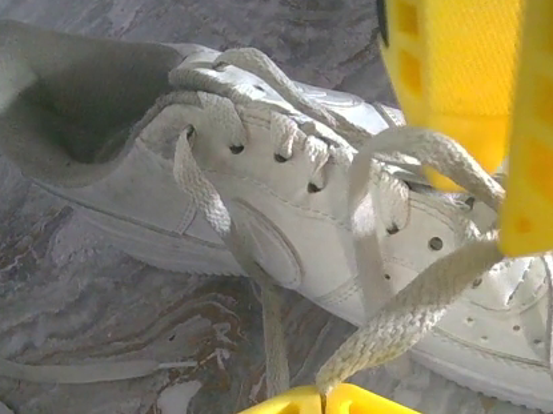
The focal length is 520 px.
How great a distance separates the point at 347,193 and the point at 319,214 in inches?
0.45

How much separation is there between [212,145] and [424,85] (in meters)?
0.067

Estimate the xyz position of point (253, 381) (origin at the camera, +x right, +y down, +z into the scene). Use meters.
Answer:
(-0.009, 0.073, 0.218)

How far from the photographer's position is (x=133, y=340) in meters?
0.250

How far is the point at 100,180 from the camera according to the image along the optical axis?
7.03 inches

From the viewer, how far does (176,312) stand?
0.816 feet

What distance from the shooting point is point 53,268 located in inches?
11.49

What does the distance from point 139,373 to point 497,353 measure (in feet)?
0.522

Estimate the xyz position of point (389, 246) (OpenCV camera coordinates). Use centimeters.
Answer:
(3.2, 1.1, 14.7)

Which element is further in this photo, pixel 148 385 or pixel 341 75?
pixel 341 75

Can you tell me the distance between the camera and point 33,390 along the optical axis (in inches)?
10.17

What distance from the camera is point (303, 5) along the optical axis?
317 mm

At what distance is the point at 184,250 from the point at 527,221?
14.2cm

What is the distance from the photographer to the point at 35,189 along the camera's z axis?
1.078 feet

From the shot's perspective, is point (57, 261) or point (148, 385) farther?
point (57, 261)

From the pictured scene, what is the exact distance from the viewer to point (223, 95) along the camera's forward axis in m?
0.154

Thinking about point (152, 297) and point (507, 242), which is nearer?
point (507, 242)

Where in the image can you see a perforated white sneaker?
[279,207]
